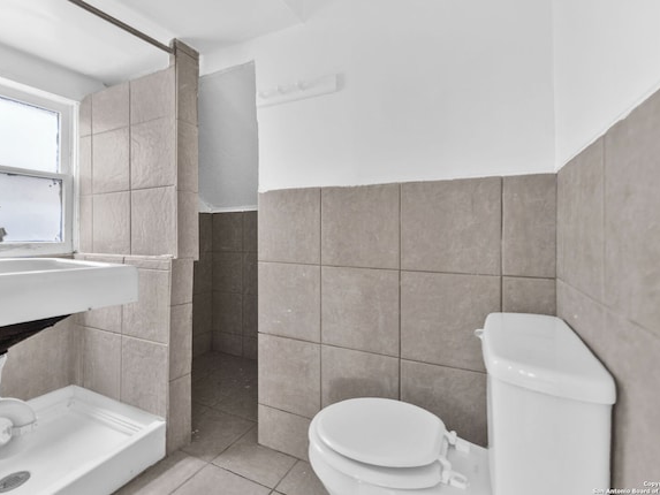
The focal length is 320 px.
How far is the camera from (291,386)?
57.5 inches

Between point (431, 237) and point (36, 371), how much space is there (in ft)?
7.04

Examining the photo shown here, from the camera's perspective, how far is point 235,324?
108 inches

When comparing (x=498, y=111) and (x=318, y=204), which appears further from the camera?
(x=318, y=204)

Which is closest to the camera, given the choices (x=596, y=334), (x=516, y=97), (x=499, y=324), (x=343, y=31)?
(x=596, y=334)

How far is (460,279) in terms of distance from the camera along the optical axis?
44.8 inches

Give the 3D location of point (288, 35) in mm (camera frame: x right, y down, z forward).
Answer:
(-190, -963, 1463)

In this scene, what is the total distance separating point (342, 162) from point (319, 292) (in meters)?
0.56

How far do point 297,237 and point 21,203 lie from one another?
1625 mm

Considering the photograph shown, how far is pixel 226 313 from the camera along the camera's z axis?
9.11 ft

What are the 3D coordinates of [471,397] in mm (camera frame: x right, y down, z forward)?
(490, 521, 1132)

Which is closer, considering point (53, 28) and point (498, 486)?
point (498, 486)

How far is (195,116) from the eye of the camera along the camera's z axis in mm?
1581

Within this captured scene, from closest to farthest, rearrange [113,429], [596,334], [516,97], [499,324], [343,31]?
[596,334], [499,324], [516,97], [343,31], [113,429]

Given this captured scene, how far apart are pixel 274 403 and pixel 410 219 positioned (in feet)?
3.43

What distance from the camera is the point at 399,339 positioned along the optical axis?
1.24 meters

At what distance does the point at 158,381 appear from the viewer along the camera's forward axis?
1.53m

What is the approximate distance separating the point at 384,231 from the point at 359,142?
382 millimetres

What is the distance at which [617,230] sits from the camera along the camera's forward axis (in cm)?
57

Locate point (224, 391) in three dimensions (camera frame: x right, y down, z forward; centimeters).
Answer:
(-70, 95, 211)

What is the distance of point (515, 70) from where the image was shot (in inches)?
42.0

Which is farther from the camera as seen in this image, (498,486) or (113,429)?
(113,429)

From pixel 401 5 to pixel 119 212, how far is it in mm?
1653
